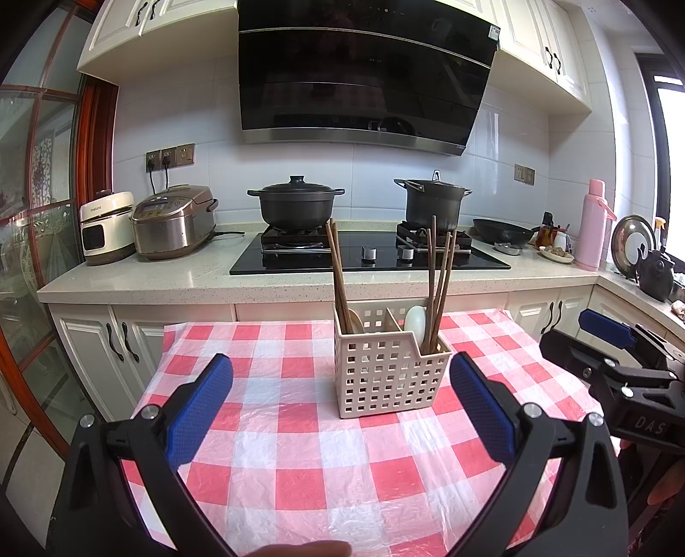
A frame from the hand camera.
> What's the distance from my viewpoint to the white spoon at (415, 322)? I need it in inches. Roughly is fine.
14in.
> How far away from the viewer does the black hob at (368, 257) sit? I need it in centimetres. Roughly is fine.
67cm.
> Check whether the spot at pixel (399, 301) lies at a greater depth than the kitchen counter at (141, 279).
No.
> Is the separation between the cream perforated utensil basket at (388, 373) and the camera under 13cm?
No.
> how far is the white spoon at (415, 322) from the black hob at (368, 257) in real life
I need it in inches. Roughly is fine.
13in.
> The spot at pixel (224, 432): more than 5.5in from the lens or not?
Yes.
